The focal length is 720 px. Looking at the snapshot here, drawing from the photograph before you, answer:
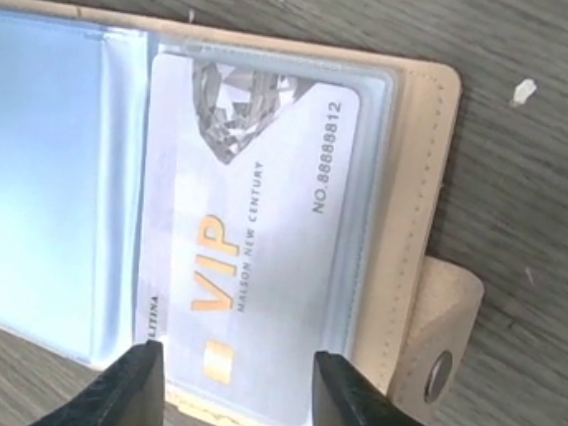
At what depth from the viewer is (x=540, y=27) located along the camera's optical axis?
14.4cm

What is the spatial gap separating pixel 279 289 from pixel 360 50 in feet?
0.19

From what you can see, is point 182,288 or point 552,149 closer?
point 552,149

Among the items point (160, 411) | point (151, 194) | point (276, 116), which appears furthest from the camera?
point (151, 194)

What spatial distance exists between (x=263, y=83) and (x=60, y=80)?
0.06 m

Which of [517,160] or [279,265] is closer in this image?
[517,160]

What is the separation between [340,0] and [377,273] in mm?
60

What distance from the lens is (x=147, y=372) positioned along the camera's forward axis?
126 millimetres

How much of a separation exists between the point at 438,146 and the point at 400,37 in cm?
2.4

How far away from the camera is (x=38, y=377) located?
9.23 inches

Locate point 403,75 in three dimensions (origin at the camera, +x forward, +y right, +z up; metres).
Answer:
(0.154, 0.025, 0.028)

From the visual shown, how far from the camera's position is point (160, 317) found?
7.64 inches

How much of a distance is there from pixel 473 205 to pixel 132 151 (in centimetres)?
8.7

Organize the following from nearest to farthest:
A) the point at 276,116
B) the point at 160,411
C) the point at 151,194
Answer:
the point at 160,411
the point at 276,116
the point at 151,194

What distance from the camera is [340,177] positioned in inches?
6.38

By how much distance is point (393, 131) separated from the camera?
15.6cm

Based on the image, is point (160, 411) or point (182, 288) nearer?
point (160, 411)

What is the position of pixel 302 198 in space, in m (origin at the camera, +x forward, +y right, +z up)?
(0.167, 0.004, 0.003)

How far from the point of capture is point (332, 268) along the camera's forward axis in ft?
0.55

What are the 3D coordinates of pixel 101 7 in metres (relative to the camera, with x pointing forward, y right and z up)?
(0.191, -0.048, 0.054)

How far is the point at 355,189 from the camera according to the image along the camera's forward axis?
0.16m

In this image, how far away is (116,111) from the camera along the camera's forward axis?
188 millimetres

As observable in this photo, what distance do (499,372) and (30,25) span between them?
0.15m
